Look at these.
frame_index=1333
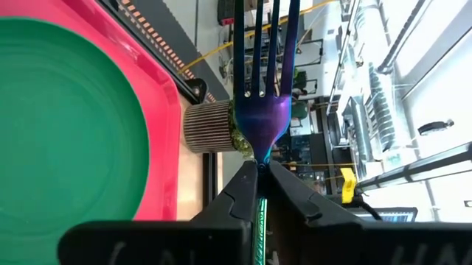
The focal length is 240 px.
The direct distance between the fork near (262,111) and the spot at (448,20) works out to 432 cm.
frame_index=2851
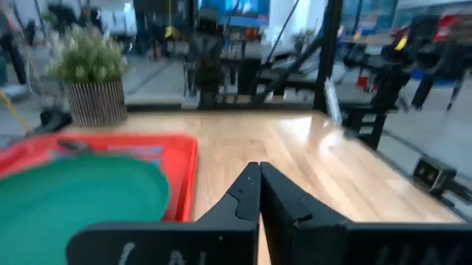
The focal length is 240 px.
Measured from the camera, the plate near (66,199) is 34 cm away.
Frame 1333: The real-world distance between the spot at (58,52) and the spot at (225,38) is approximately 460 cm.
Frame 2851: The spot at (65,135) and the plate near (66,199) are 23 cm apart.
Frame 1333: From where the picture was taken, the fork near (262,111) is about 11 cm away.
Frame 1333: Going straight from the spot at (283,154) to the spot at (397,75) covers 262 cm.
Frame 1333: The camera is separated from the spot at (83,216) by 28 cm.
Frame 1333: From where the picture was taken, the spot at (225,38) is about 451 cm away.
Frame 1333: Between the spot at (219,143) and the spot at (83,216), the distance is 34 cm.
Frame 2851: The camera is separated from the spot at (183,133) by 58 cm.
